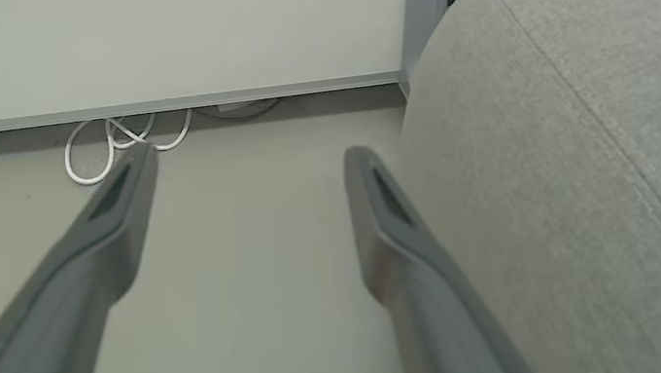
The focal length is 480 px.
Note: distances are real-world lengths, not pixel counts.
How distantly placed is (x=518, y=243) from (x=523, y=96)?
7.2cm

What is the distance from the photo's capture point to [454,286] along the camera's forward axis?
76 mm

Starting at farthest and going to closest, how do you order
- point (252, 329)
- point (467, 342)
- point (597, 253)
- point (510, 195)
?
point (252, 329) → point (510, 195) → point (597, 253) → point (467, 342)

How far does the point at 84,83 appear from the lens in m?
0.61

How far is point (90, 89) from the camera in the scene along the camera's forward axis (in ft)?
2.04

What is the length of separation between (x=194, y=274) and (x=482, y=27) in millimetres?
413

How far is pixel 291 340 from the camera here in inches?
19.86

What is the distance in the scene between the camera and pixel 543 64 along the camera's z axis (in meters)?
0.24

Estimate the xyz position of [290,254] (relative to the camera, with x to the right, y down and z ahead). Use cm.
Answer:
(-5.0, 8.0, 57.6)

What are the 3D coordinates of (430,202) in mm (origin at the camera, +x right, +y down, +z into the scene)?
(65, 10, 338)

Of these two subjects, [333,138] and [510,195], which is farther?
[333,138]

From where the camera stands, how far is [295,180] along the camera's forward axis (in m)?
0.66

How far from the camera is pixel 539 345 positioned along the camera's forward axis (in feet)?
0.68

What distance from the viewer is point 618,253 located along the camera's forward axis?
0.596 feet

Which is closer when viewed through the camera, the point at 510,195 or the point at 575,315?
the point at 575,315

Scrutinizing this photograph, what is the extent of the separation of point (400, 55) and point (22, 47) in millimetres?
514

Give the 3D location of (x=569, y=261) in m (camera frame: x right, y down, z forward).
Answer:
(0.089, 0.028, 0.198)

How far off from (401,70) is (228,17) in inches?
10.14

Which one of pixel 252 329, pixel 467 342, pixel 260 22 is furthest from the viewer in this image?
pixel 260 22

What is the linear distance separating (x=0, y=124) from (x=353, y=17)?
0.54 m

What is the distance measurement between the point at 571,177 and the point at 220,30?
496mm

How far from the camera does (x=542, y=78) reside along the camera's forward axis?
24.1 cm
